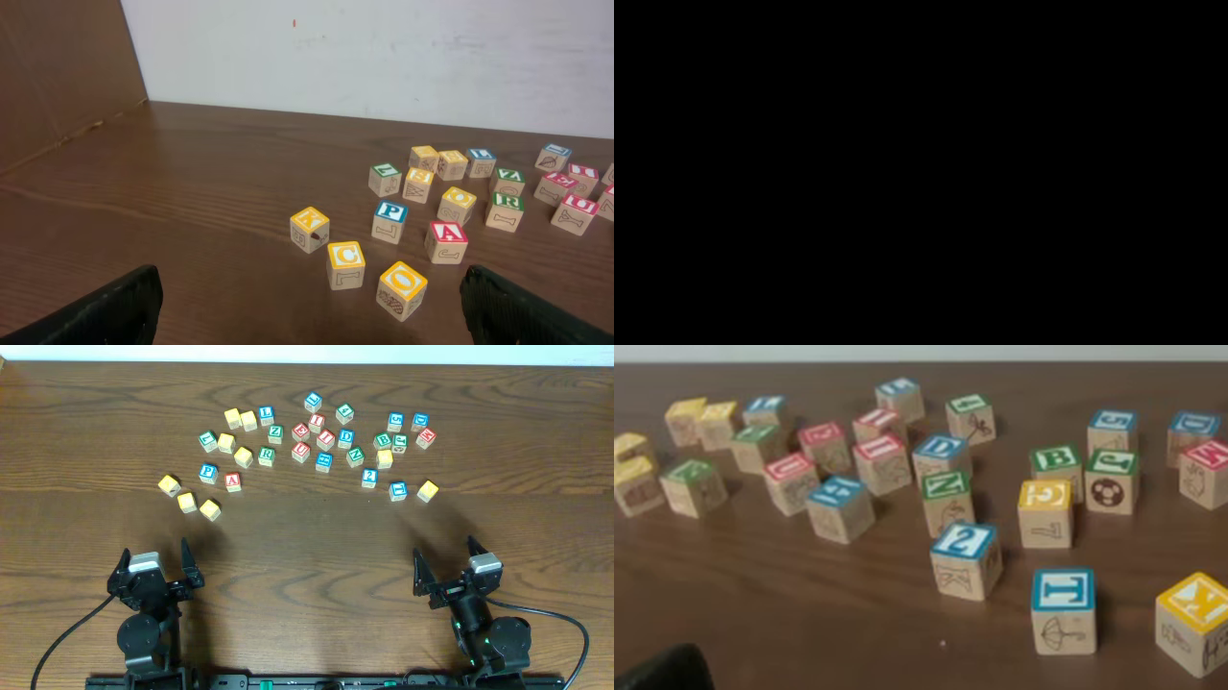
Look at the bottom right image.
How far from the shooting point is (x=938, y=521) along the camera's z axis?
1.323 feet

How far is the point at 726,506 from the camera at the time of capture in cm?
49.4

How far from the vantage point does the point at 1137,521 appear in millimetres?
387

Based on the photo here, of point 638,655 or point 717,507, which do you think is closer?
point 638,655

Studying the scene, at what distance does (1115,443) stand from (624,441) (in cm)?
39.2

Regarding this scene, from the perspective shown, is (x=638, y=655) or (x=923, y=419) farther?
(x=923, y=419)

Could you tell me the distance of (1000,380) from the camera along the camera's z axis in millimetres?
596

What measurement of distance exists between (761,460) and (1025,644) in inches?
10.99

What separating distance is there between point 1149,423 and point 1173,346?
13.2 centimetres

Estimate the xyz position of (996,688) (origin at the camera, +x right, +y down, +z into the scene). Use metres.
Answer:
(0.037, 0.081, 0.307)

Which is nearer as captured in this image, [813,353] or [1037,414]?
[1037,414]

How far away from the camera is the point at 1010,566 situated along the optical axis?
0.377 metres

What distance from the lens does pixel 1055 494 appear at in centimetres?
37.4

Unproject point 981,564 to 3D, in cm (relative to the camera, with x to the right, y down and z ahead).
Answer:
(3.4, 2.5, 34.4)

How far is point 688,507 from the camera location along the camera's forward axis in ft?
1.585

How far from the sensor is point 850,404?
0.606 metres

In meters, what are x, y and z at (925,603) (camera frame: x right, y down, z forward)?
(0.004, 0.048, 0.365)

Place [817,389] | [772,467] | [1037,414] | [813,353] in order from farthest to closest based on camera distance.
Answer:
[813,353] > [817,389] > [1037,414] > [772,467]

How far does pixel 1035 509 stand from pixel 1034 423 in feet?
0.544

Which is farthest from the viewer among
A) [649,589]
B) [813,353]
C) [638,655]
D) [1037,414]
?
[813,353]

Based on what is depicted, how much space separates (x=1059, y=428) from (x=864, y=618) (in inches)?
9.22

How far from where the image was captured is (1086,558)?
0.368 m

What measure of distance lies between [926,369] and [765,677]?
1.287 feet
